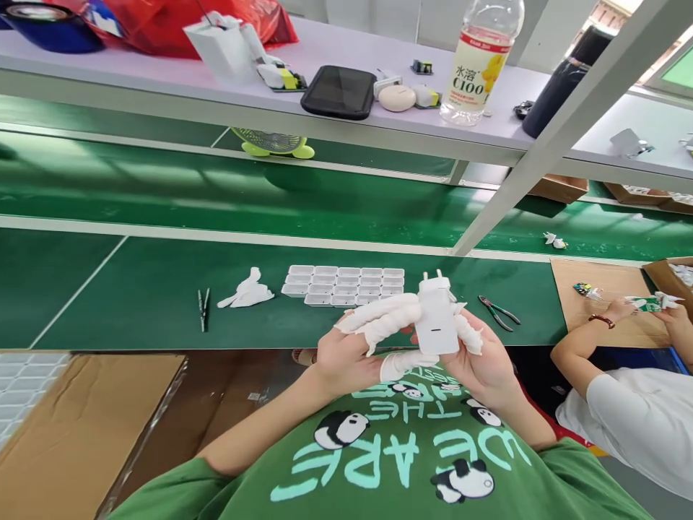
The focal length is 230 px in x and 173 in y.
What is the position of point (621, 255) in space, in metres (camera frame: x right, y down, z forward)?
(1.057, -0.031, 0.580)

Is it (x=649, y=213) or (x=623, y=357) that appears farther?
(x=649, y=213)

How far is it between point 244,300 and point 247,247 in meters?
0.182

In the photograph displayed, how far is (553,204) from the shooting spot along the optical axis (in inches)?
30.91

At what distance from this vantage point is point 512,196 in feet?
1.186

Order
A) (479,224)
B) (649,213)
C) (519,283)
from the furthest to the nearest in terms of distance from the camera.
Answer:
(649,213) > (519,283) > (479,224)

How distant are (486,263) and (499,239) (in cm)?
15.8

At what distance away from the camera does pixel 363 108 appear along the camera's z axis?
30.9 centimetres

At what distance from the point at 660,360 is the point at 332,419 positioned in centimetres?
122.8

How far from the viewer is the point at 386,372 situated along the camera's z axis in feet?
0.596

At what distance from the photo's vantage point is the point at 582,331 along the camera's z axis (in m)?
0.433

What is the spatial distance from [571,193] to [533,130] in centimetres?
74.6

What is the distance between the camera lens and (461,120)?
32.7 centimetres

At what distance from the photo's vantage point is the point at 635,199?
655 mm

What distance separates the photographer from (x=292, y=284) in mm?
640

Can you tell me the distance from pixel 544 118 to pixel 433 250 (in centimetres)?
46.8

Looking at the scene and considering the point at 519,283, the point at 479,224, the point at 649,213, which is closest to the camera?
the point at 479,224

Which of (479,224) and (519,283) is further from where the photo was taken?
(519,283)

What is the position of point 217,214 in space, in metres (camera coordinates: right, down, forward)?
(-0.393, -0.200, 0.957)

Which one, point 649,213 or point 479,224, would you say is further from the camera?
point 649,213

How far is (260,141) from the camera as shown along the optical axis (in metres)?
0.904

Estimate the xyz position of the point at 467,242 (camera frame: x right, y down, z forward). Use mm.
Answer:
(328, -68, 565)

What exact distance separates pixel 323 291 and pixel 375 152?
2.496 ft
